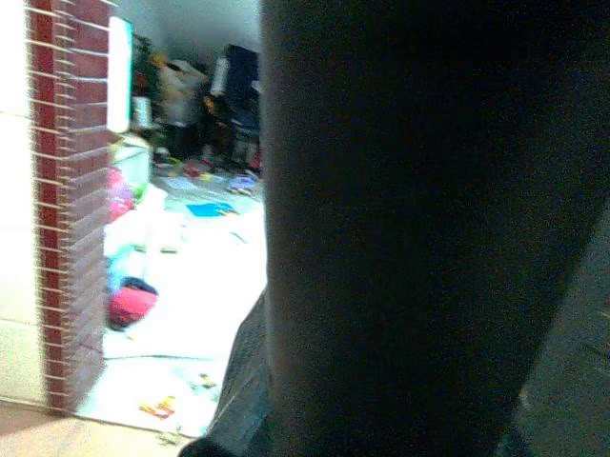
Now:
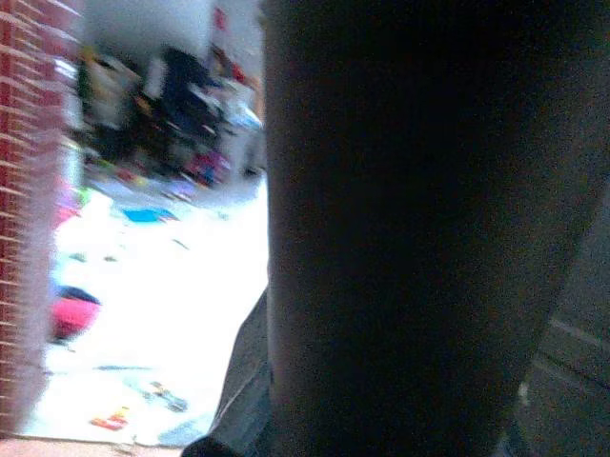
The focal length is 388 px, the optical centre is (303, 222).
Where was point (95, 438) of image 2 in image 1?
[143, 424]
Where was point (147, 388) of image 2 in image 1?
[195, 380]
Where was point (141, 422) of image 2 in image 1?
[187, 412]
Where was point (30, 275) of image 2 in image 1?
[83, 266]
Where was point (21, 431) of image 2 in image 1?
[79, 411]
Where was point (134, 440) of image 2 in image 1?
[179, 430]
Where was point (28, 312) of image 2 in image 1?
[83, 300]
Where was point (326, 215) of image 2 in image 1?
moved
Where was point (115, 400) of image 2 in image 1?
[163, 389]
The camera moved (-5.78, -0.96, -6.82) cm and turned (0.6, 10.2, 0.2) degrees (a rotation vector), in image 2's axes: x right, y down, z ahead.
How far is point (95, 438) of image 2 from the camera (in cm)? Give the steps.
Same point in image 1: (143, 424)
Lens distortion: small
With the camera's turn undone = (143, 424) rotated by (-0.6, -10.2, -0.2) degrees = (54, 450)
Parallax in x = 54 − 95 = -41 px
Pixels from centre = 54 − 303 = -249 px
Depth = (focal length × move right − pixels from centre × move ahead) / parallax = (388 × (-5.78) − (-249) × (-6.82)) / (-41) = (-2242.64 − 1698.18) / (-41) = -3940.82 / (-41) = 96.1 cm
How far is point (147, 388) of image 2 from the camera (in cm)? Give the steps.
Same point in image 1: (195, 380)
Lens distortion: small
With the camera's turn undone = (195, 380) rotated by (-0.6, -10.2, -0.2) degrees = (116, 397)
Parallax in x = 116 − 147 = -31 px
Pixels from centre = 116 − 303 = -187 px
Depth = (focal length × move right − pixels from centre × move ahead) / parallax = (388 × (-5.78) − (-187) × (-6.82)) / (-31) = (-2242.64 − 1275.34) / (-31) = -3517.98 / (-31) = 113.5 cm
